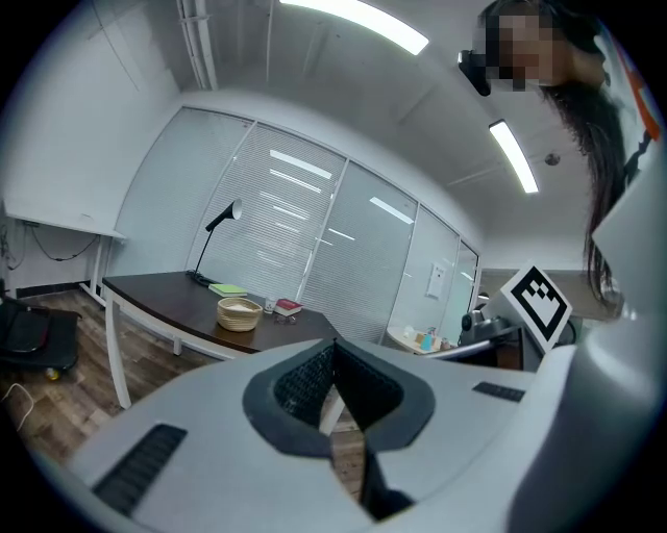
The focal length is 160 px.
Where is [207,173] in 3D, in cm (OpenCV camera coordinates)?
(-117.8, -85.8, 112.4)

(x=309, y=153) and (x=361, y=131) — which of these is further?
(x=361, y=131)

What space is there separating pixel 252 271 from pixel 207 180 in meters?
0.971

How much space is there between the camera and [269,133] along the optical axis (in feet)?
4.278

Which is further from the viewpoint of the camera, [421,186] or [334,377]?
[421,186]

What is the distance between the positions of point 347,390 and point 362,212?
5.594 feet

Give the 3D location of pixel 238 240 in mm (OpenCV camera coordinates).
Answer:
(-826, -203, 1241)

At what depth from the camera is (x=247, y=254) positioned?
1.268m

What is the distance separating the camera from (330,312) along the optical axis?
1.522 meters

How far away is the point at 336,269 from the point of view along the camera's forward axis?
5.047 feet

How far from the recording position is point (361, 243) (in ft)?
5.348

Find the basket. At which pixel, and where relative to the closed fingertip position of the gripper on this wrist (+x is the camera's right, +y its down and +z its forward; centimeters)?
(239, 313), offset (-36.4, 13.5, 42.1)

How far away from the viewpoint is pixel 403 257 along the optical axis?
182.2 cm

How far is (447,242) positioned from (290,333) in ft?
8.427

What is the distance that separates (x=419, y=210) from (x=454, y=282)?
4.567 feet

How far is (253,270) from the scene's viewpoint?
1282 millimetres

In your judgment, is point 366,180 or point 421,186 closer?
point 366,180

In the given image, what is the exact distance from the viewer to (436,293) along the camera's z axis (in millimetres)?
2051
